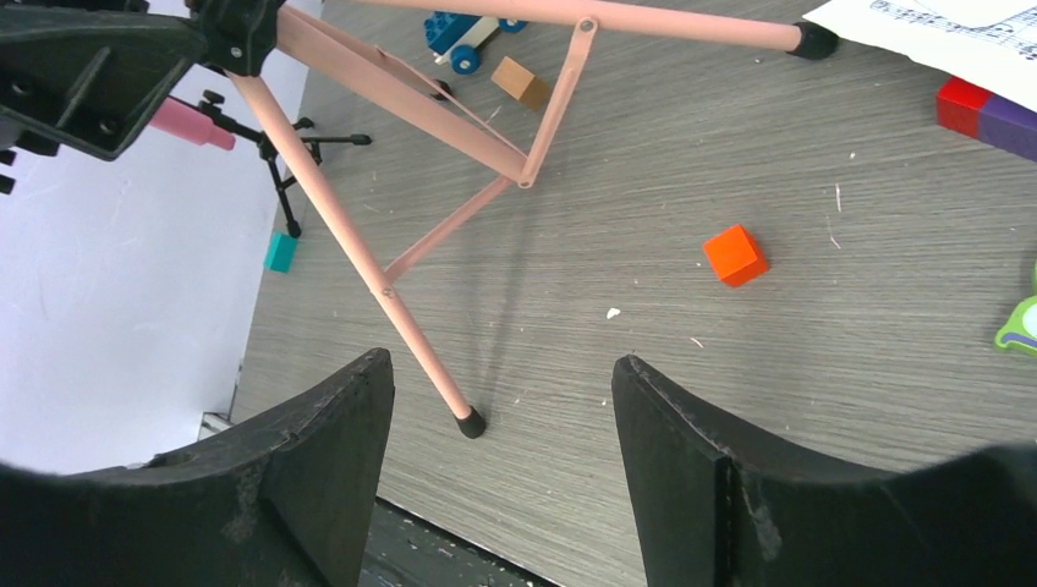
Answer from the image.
[request] Judging sizes from this photo as if everything were the same distance away, would you overestimate or underestimate the size of the toy car at column 455, row 31 relative to the small wooden block at column 740, row 265?
[A] overestimate
[B] underestimate
[reply] B
[request] For which would a laser rangefinder at the camera measure a shorter light flight time: the toy car at column 455, row 31 or the small wooden block at column 740, row 265?
[A] the toy car
[B] the small wooden block
[reply] B
[request] If a loop walks image rows from top to bottom, which of the small wooden block at column 740, row 265 or the toy car at column 455, row 31 does it hit last?
[A] the toy car
[B] the small wooden block
[reply] B
[request] To centre the small wooden block at column 740, row 265 in the photo, should the small wooden block at column 740, row 265 be slid right or left, as seen from the camera?
[A] right
[B] left
[reply] B
